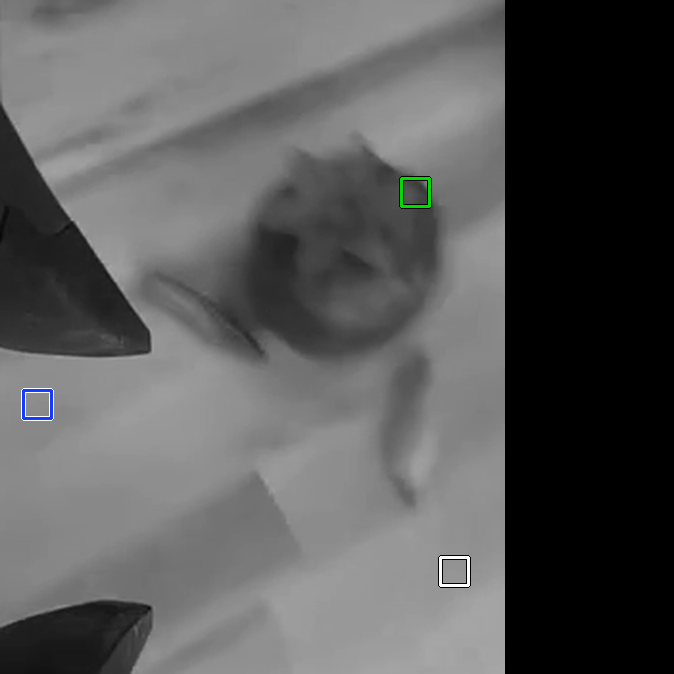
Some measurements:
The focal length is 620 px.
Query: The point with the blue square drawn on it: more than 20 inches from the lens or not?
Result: No
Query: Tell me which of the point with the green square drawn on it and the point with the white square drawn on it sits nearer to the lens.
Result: point with the green square drawn on it
